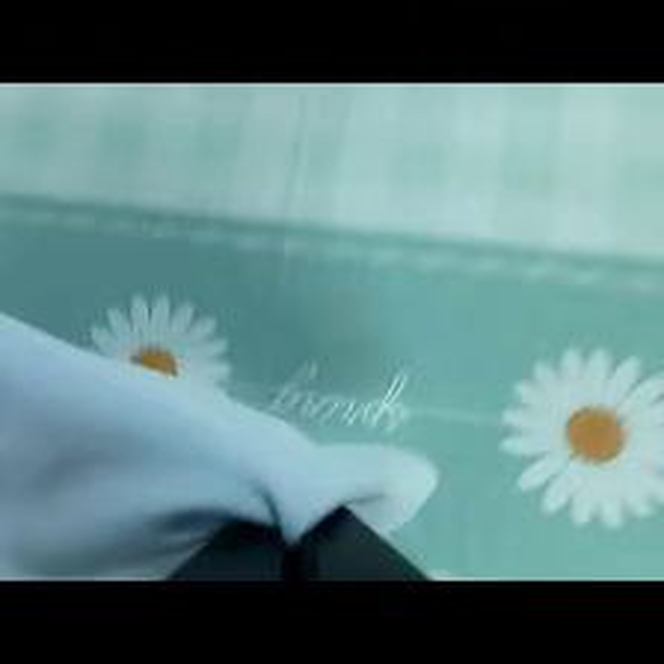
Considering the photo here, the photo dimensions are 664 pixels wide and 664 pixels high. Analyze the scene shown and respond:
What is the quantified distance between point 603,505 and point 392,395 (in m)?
0.16

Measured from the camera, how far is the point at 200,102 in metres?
0.56

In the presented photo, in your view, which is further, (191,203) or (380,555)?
(191,203)

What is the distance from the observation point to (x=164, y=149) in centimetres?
55.3

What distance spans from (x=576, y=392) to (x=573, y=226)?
12.3 cm

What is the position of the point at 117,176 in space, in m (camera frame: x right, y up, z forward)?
(-0.140, 0.157, 0.554)

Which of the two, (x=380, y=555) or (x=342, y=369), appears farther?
(x=342, y=369)

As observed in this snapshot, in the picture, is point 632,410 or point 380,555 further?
point 632,410

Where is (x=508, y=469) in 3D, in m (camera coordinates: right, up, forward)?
(0.153, -0.070, 0.474)

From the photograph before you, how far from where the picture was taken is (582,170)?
50.4cm

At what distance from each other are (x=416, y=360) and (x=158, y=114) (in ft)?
0.96

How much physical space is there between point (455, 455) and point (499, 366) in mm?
71

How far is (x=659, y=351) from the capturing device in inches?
18.48

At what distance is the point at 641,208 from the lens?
1.613 feet

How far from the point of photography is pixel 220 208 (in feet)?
1.77

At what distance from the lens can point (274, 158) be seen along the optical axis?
0.54 m

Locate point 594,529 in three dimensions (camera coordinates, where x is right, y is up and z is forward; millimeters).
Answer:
(207, -108, 461)

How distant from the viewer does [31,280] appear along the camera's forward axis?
54.4cm

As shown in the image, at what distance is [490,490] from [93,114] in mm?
435

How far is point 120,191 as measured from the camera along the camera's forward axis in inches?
21.72

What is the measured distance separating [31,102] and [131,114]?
3.57 inches
